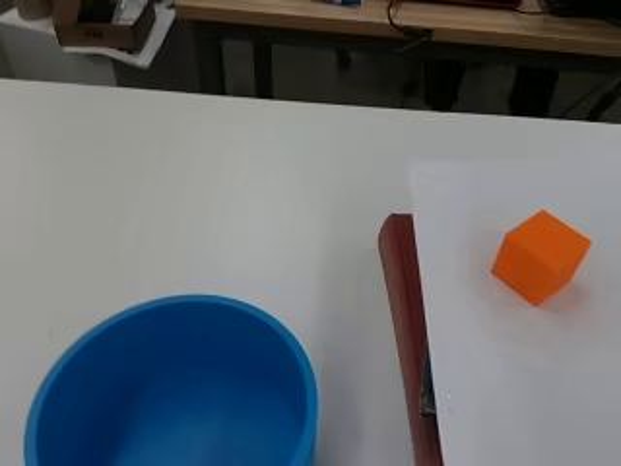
blue bowl in view - yes
orange cube pixel - (540,257)
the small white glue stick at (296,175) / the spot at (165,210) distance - not found
camera range to the spot at (321,146) - 69.0 cm
